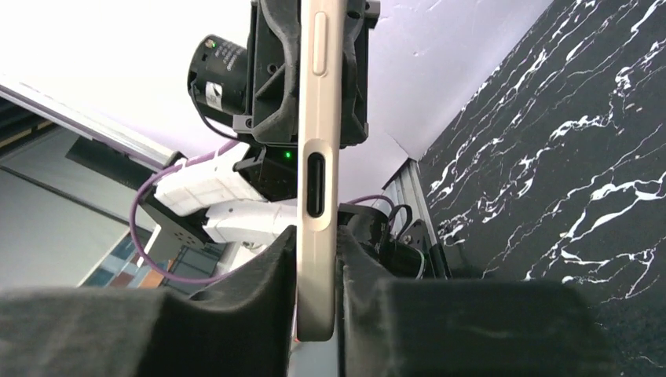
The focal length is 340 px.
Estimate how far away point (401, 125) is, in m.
0.67
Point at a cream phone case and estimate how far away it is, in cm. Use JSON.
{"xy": [312, 144], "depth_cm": 9.9}
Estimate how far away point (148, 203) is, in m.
0.45
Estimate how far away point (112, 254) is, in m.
2.80
